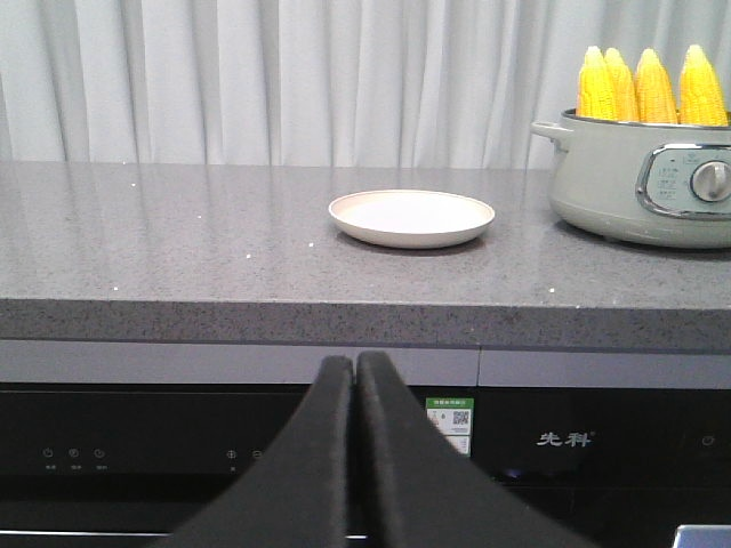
- Say which is more distant from the camera: the point at (x=448, y=488) or the point at (x=86, y=265).
- The point at (x=86, y=265).
- Tell me whether the point at (x=183, y=30) is closer to the camera than the point at (x=47, y=303). (yes/no)
- No.
- Along the viewing direction, how far away is the point at (x=22, y=258)? Answer in cm.
- ~58.3 centimetres.
- From the camera's point of view, which is nearer: the point at (x=121, y=383) or the point at (x=355, y=59)?
- The point at (x=121, y=383).
- How much is the distance from the point at (x=22, y=258) to the point at (x=183, y=30)? Answer in cm.
- ~59.7 centimetres.
